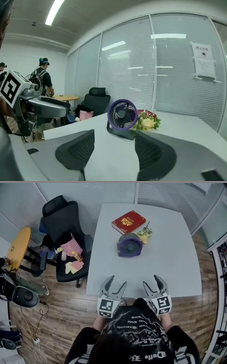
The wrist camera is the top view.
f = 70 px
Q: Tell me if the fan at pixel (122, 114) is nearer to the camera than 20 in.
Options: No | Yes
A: Yes
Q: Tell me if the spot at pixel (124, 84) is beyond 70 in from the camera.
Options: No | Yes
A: No
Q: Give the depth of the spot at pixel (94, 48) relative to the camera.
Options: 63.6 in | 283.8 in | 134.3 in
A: 63.6 in
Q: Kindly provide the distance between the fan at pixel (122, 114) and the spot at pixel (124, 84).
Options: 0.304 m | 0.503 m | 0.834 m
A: 0.834 m
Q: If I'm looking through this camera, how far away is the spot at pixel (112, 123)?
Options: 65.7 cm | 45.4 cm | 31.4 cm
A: 31.4 cm
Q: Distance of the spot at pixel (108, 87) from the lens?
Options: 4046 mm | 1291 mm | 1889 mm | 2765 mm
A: 1291 mm
